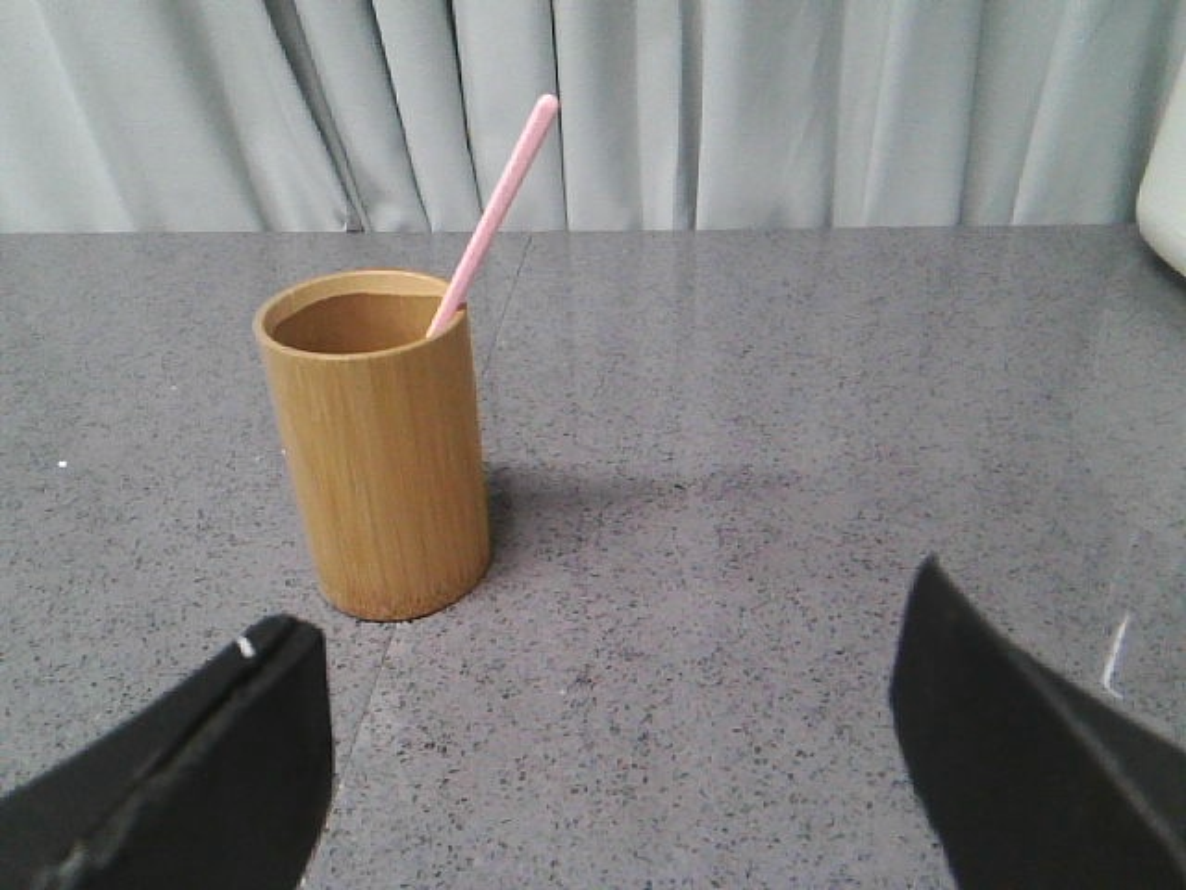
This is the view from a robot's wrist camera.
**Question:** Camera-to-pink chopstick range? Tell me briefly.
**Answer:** Looks like 339 mm.

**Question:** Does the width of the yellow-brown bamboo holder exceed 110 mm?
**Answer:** no

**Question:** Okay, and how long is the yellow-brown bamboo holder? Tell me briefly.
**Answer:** I make the yellow-brown bamboo holder about 150 mm.

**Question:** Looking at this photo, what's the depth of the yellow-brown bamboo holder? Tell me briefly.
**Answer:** Somewhere near 349 mm.

